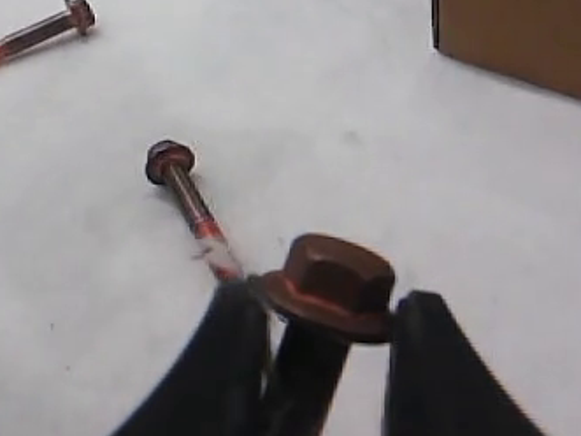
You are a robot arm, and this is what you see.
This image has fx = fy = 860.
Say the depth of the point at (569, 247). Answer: 30.3 cm
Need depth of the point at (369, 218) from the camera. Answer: 32.5 cm
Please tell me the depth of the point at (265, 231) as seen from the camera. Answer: 32.7 cm
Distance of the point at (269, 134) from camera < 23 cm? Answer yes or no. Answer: No
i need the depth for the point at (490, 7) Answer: 35.9 cm
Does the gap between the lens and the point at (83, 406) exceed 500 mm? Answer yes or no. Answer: No
